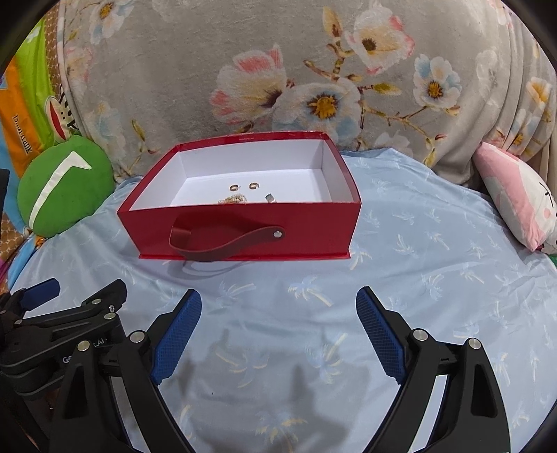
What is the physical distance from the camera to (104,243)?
1.049 feet

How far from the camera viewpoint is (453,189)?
0.404m

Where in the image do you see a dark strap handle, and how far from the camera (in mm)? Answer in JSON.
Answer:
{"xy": [243, 241], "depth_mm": 247}

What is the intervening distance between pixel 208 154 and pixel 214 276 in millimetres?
287

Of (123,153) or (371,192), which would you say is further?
(123,153)

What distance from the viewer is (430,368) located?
4.9 centimetres

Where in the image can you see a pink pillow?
[519,195]

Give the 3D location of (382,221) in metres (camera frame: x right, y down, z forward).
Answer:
(0.182, -0.023, 0.354)

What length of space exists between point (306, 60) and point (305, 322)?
47.9cm

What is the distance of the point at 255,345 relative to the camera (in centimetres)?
19.1

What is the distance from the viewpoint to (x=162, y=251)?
28.9 centimetres

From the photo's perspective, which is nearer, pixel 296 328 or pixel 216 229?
pixel 296 328

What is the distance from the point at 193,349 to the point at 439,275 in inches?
12.89

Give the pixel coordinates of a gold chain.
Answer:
(232, 199)

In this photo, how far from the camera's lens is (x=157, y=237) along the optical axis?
268 mm

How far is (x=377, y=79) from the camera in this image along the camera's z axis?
362mm

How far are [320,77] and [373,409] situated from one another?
550mm

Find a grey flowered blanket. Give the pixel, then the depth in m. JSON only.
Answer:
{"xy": [279, 70], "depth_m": 0.362}

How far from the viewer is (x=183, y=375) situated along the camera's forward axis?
0.158 metres

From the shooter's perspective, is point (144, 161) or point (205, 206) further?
point (144, 161)

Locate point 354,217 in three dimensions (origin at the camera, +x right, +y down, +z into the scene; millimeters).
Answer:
(87, -19, 240)
